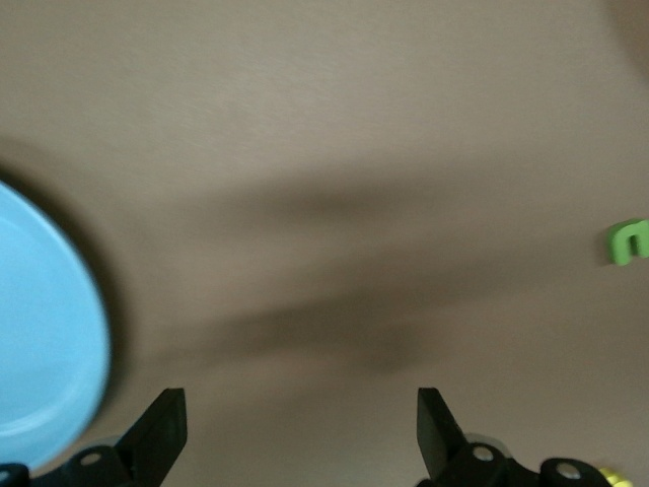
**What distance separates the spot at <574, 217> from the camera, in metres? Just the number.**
0.234

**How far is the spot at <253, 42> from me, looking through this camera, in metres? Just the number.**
0.201

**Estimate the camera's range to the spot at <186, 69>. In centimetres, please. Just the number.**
20.2

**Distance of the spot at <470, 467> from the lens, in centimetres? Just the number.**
9.9

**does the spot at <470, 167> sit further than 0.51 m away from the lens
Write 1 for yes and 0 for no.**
0

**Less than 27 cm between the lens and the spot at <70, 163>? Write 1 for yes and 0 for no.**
1

